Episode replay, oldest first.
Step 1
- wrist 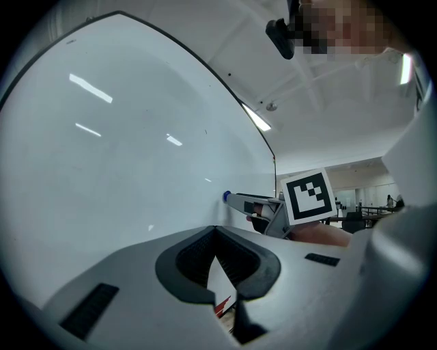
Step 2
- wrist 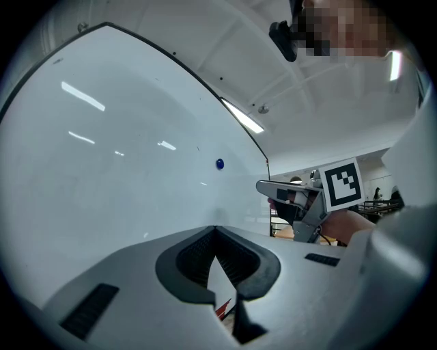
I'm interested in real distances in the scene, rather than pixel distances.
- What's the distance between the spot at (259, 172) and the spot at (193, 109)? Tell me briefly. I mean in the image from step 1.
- Approximately 40 cm.
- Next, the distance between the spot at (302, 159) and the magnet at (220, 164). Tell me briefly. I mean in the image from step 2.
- Somewhere around 300 cm.
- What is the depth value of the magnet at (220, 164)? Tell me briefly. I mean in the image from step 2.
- 29 cm, roughly.
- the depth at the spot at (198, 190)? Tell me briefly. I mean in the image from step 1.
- Estimated at 20 cm.
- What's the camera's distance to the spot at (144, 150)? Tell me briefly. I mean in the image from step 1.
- 13 cm from the camera.
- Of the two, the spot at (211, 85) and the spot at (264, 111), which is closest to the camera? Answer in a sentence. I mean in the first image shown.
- The spot at (211, 85) is nearer the lens.
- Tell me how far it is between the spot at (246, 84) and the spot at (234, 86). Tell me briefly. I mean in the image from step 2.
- approx 27 cm
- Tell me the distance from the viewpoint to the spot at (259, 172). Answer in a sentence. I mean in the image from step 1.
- I'd say 48 cm.
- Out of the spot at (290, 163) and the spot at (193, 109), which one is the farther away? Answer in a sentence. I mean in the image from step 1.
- I think the spot at (290, 163).
